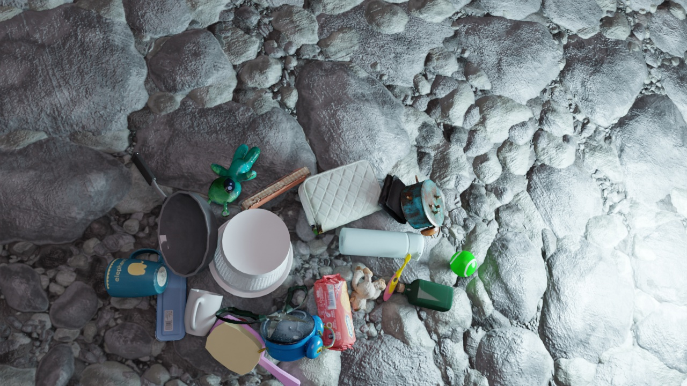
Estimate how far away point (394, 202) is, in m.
1.219
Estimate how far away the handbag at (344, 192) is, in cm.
120.8
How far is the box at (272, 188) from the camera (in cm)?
117.6
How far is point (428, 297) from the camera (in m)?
1.165
